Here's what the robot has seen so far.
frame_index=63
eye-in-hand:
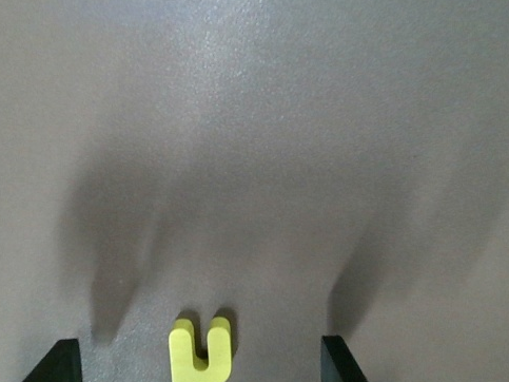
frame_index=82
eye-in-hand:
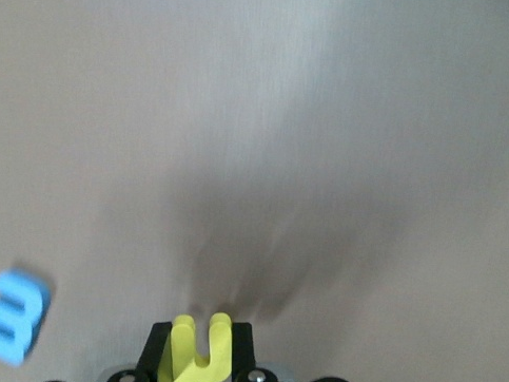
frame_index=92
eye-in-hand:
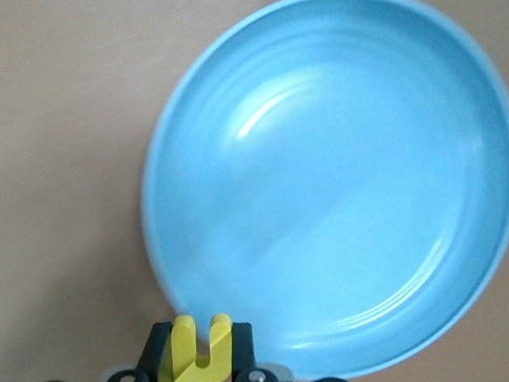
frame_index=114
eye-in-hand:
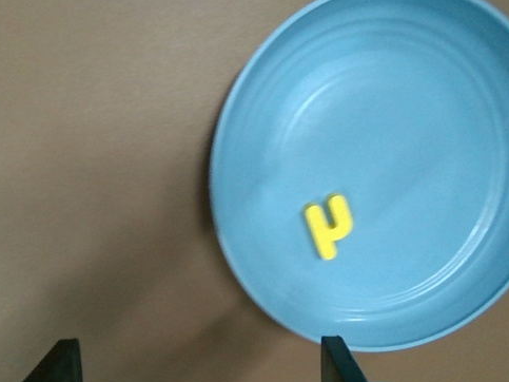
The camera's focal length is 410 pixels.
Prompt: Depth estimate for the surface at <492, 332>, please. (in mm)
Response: 276 mm

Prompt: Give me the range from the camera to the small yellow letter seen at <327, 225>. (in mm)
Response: 234 mm

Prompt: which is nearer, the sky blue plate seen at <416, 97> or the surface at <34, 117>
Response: The surface at <34, 117>

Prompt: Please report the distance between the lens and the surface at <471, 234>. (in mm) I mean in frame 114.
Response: 253 mm

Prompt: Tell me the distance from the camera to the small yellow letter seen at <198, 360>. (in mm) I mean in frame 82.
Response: 144 mm

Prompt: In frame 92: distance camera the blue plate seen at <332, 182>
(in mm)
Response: 224 mm

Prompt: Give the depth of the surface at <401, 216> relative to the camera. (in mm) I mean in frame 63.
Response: 154 mm

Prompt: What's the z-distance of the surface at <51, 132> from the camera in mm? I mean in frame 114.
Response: 203 mm

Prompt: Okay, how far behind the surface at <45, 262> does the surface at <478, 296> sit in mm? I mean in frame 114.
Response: 33 mm

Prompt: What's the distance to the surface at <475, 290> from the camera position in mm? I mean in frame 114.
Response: 246 mm

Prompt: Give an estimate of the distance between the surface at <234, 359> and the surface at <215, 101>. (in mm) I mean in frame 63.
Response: 99 mm

